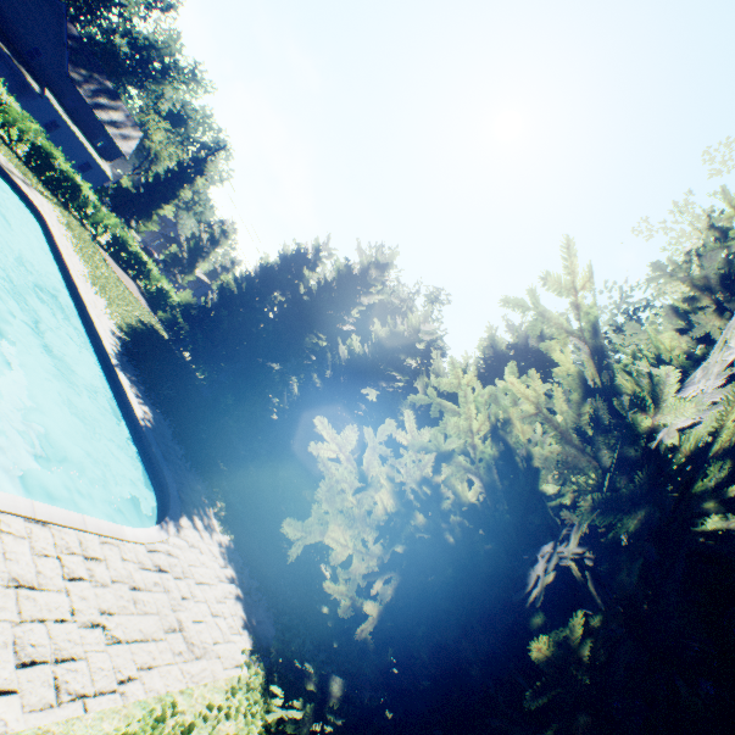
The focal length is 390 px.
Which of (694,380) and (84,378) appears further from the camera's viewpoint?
(84,378)

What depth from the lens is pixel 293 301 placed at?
22.3 m

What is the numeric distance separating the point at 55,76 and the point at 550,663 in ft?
228

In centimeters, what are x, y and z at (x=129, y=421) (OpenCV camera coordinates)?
(-651, 147, 1063)

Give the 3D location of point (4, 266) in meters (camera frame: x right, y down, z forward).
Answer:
(-15.10, -4.19, 16.22)

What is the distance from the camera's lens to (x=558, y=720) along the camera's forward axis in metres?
3.72

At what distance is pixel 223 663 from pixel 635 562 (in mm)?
6565

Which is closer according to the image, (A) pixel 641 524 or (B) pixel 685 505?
(A) pixel 641 524

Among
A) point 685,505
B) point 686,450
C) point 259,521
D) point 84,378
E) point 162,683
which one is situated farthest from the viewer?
point 259,521

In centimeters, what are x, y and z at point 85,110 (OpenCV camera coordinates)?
(-3621, -3300, 5039)

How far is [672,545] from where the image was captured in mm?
2821

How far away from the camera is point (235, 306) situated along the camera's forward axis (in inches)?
948

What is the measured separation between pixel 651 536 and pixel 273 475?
57.4ft

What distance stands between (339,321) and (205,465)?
1181 centimetres

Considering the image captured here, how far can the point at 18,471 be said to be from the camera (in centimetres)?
860

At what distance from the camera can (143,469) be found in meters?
9.72

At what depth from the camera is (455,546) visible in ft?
17.5

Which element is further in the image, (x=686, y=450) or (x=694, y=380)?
(x=694, y=380)

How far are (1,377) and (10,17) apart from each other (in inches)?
2237

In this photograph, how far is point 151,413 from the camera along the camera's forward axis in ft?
38.9

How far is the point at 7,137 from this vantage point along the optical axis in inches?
874

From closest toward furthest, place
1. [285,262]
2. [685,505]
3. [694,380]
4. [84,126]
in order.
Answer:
[685,505] < [694,380] < [285,262] < [84,126]

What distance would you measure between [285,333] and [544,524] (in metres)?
17.9
